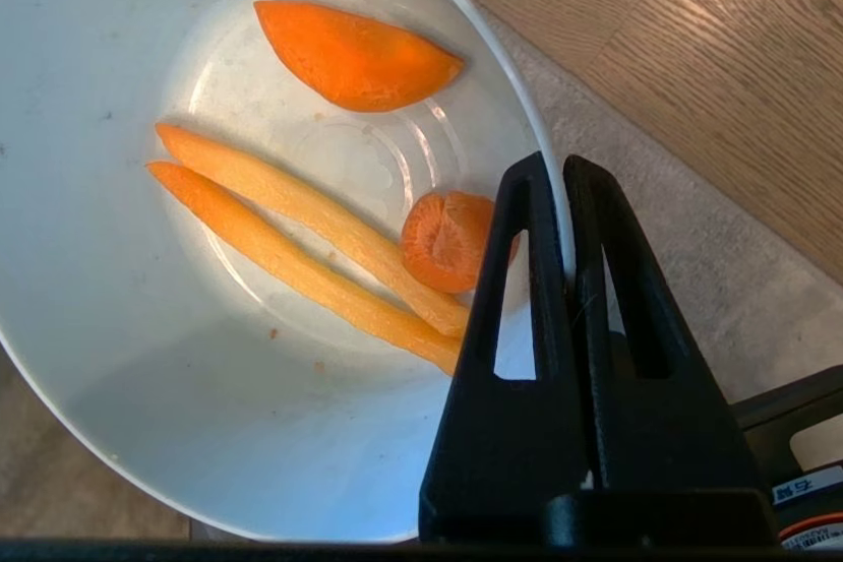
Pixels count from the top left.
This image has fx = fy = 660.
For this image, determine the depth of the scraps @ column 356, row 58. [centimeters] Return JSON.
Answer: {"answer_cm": 13.8}
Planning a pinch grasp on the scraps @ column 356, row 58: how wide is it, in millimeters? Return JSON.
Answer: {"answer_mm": 20}
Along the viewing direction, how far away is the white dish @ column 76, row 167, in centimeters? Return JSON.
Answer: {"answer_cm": 14.3}
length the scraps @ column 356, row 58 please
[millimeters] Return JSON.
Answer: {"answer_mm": 40}
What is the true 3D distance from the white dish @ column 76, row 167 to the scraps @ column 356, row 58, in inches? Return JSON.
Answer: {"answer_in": 2.7}
